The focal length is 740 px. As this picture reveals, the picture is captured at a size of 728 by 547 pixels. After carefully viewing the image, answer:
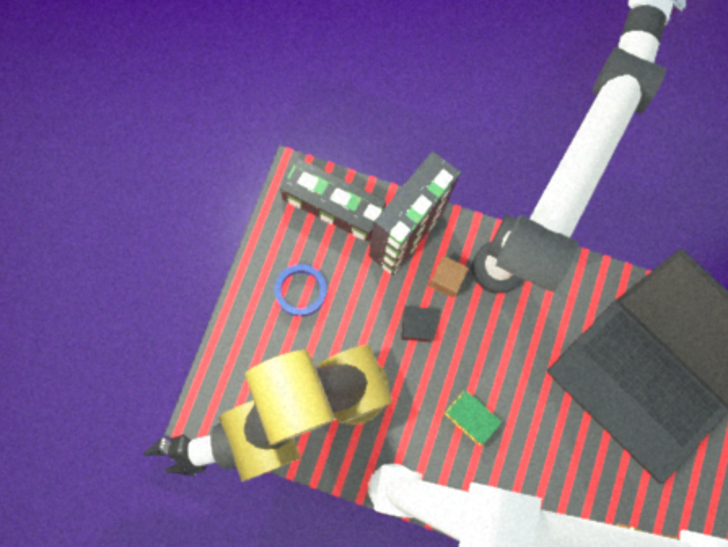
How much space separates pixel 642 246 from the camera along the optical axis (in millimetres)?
2372

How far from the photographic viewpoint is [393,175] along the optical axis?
239.9 cm

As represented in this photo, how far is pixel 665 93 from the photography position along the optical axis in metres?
2.51

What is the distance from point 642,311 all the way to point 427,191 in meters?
0.51

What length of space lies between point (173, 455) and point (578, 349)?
78.4 centimetres

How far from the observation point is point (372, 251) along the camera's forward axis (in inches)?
56.19

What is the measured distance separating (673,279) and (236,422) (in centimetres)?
82.8

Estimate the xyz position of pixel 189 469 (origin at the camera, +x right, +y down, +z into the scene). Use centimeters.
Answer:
(-29.4, 33.0, 123.1)

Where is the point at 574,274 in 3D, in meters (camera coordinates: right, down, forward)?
(0.423, 0.002, 1.486)

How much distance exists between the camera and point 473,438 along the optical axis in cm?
138.6

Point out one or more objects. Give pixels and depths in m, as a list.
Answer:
- laptop [671,363]: 1.435 m
- box [331,199]: 1.438 m
- block [417,324]: 1.413 m

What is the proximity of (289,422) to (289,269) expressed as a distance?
1.546ft

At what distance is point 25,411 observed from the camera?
2.17m

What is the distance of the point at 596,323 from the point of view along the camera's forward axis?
4.760ft

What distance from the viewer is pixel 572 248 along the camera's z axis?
0.99 metres
